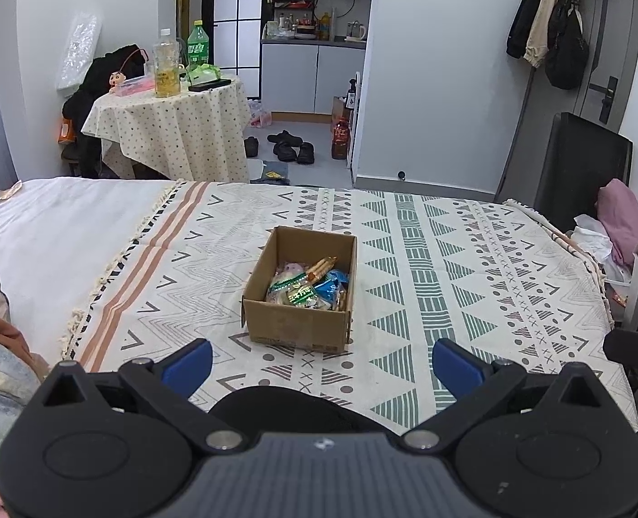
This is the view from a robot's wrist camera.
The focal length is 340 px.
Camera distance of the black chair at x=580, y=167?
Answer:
0.795 meters
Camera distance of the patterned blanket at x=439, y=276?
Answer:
0.672 meters
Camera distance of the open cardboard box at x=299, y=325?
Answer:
0.468 meters
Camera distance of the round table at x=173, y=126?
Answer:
0.902 meters
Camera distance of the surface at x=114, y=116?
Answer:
0.841 meters
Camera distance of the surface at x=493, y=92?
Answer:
1.508 meters
